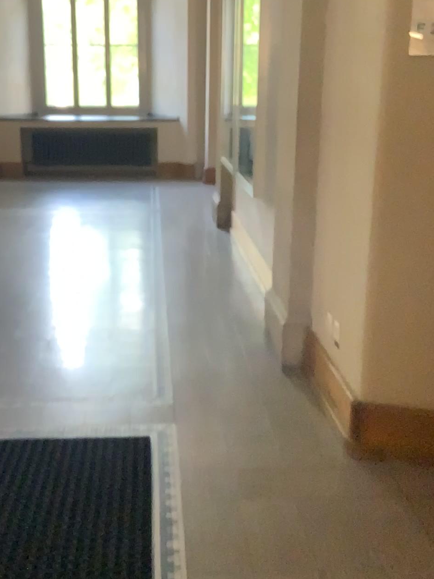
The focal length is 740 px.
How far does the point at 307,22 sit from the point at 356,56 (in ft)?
2.11

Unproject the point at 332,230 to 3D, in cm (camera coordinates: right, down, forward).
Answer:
(50, -26, 325)

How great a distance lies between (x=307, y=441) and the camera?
3.12 m

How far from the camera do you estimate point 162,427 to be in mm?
3216

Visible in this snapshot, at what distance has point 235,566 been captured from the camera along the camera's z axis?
2.33m

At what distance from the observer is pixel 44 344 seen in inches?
162

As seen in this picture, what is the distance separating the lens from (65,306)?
473 centimetres

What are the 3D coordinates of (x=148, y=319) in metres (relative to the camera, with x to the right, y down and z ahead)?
(-0.42, 0.19, 4.52)

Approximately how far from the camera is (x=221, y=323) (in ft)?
14.7

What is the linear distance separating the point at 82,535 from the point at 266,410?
3.89ft

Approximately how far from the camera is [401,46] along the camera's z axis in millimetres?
2619

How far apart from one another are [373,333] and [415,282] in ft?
0.86

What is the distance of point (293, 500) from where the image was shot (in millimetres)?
2690

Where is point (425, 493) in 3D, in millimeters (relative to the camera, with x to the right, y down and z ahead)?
(747, 731, 2758)

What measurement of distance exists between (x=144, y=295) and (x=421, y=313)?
96.5 inches

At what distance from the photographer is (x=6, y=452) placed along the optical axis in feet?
9.72
